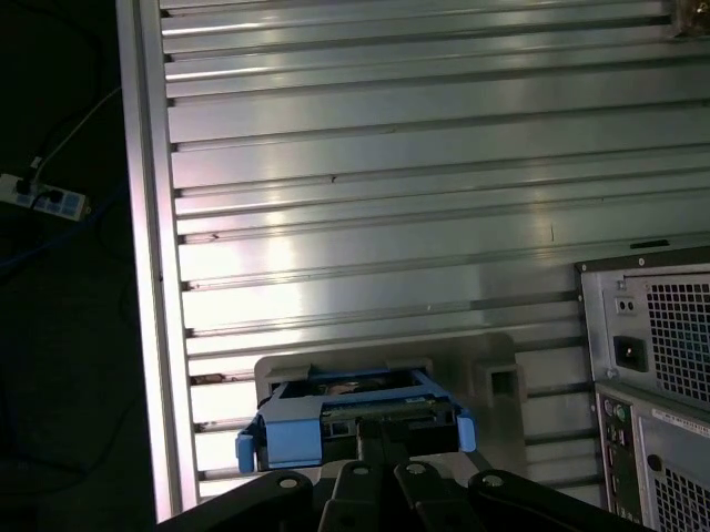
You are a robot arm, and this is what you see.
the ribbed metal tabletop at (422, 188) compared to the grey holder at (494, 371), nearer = The grey holder.
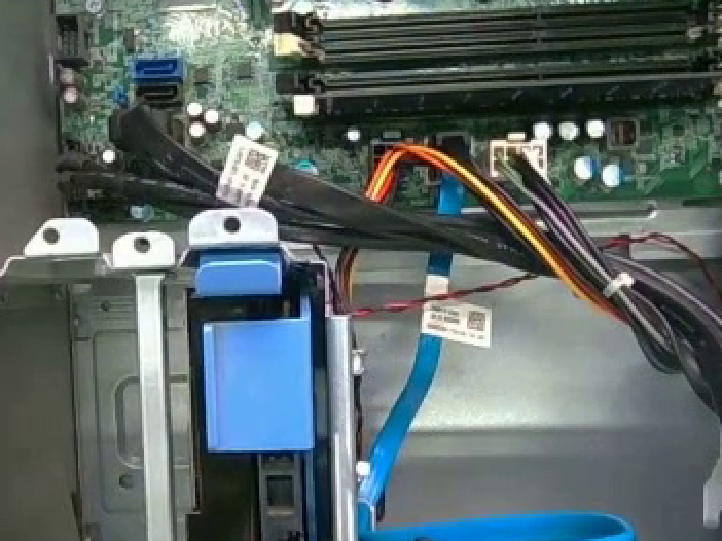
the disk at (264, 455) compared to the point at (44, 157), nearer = The disk at (264, 455).
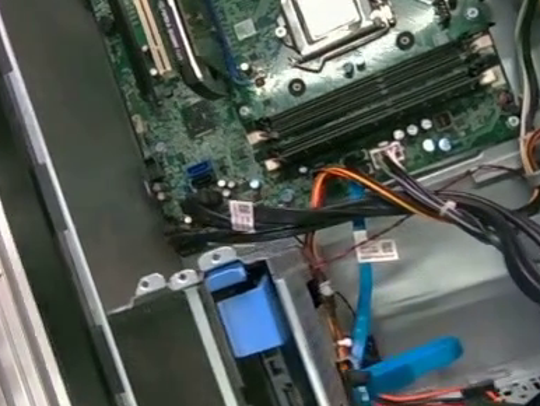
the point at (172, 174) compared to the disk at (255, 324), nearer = The disk at (255, 324).
